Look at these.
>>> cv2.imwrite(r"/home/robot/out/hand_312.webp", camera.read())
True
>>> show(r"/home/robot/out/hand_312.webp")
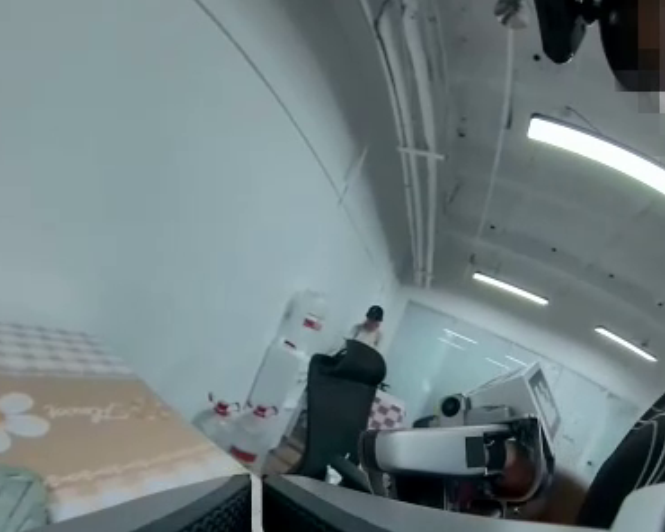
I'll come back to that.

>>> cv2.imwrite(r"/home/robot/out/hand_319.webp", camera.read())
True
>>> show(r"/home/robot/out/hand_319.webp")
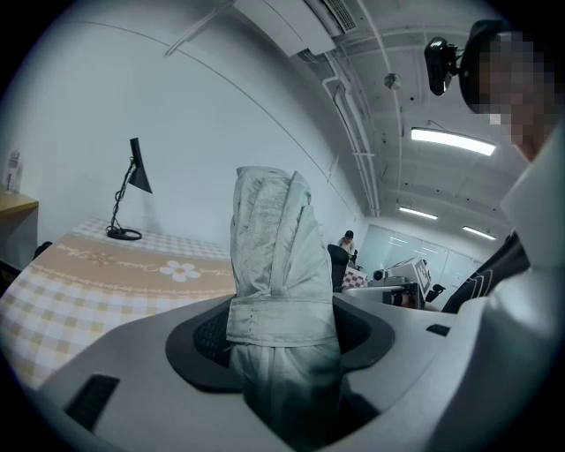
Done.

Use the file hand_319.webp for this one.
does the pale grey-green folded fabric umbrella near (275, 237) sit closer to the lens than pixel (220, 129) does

Yes.

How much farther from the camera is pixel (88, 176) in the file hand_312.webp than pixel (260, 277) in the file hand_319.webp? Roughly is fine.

0.6 m.

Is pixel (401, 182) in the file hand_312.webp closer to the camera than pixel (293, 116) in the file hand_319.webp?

No.

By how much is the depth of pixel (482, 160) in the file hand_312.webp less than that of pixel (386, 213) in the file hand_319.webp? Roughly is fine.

0.6 m.

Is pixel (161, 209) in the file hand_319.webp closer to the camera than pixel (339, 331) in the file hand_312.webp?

Yes.

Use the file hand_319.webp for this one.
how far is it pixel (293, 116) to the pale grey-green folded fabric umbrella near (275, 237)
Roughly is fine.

Roughly 1.7 m.

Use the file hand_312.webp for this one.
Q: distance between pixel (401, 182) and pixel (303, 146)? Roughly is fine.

Roughly 2.1 m.

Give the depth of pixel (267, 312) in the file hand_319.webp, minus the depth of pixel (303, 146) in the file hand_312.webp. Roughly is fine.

-1.5 m.

